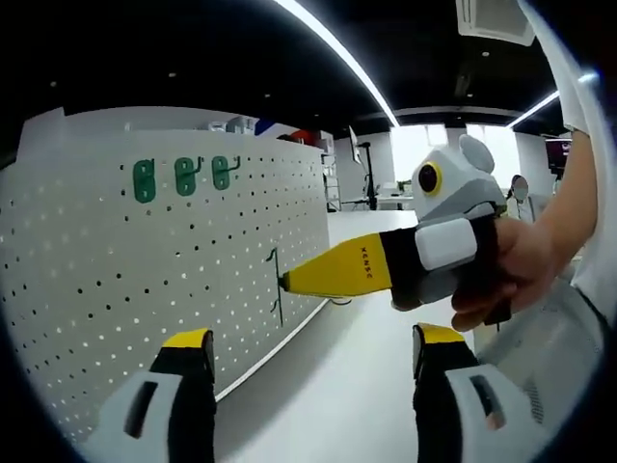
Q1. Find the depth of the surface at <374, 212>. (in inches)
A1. 72.8 in.

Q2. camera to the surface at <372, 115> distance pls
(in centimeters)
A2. 408.4 cm.

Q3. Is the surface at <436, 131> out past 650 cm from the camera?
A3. No.

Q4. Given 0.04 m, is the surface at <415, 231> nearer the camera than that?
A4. No.

